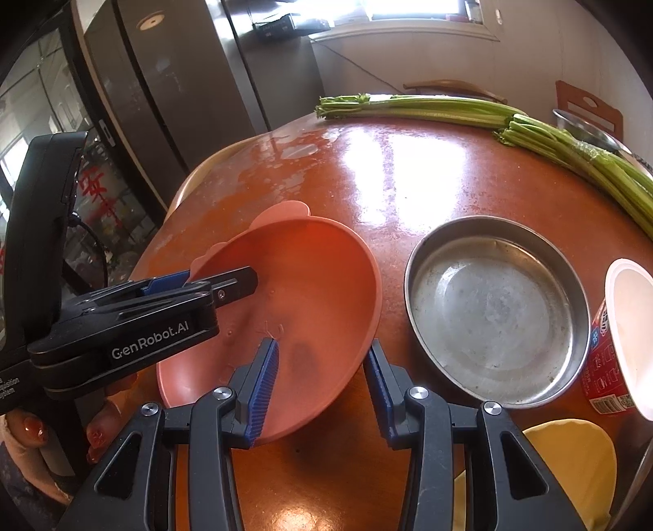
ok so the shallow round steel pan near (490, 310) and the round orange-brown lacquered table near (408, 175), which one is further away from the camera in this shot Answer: the round orange-brown lacquered table
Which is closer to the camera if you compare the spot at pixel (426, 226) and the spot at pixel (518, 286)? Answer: the spot at pixel (518, 286)
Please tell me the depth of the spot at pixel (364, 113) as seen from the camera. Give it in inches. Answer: 15.7 inches
